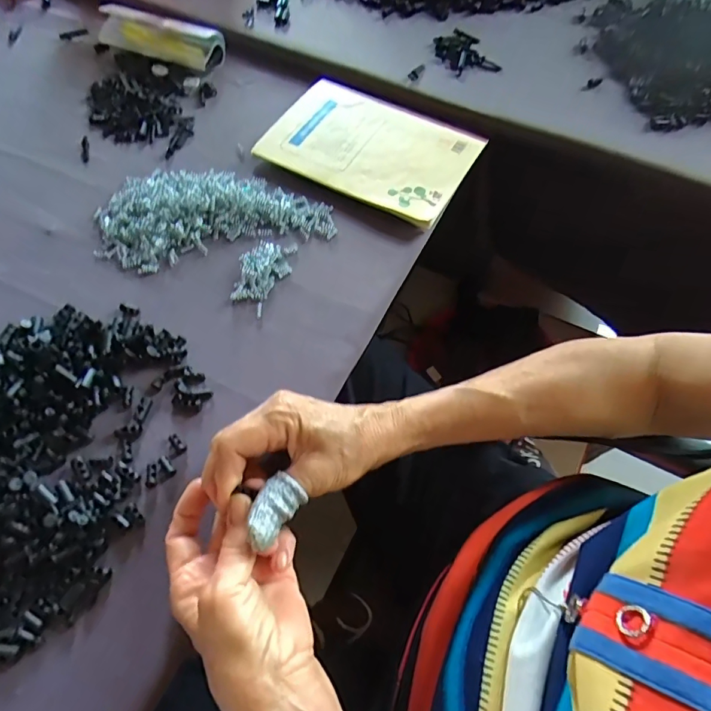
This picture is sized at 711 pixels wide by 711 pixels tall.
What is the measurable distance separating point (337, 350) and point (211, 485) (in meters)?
0.146

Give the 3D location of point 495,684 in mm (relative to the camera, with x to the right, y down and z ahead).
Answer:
(79, 185, 254)

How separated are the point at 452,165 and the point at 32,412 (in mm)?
432

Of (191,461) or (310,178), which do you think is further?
(310,178)

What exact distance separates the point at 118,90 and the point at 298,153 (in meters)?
0.253

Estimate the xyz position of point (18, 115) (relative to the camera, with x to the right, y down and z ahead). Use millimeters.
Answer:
(-396, -282, 530)

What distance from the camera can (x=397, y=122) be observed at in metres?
0.489

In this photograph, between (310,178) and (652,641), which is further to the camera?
(310,178)

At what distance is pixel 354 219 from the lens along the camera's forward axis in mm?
443

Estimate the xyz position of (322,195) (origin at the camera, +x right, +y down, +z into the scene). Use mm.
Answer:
(-33, -160, 451)

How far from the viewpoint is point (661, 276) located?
1.993 feet

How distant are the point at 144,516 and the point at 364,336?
210mm

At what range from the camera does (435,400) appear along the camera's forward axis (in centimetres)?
31.1

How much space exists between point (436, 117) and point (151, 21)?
0.370 metres

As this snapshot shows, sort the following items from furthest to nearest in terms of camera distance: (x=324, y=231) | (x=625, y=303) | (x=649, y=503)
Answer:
(x=625, y=303), (x=324, y=231), (x=649, y=503)

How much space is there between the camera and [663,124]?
47.4 centimetres

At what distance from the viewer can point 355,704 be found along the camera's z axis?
0.421 metres

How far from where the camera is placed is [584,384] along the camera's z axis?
1.038 feet

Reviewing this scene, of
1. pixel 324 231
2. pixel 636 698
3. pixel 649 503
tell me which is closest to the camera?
pixel 636 698

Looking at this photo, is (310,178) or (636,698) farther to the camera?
(310,178)

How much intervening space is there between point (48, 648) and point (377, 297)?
33.4cm

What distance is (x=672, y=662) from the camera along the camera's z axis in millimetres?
188

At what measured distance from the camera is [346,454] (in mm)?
278
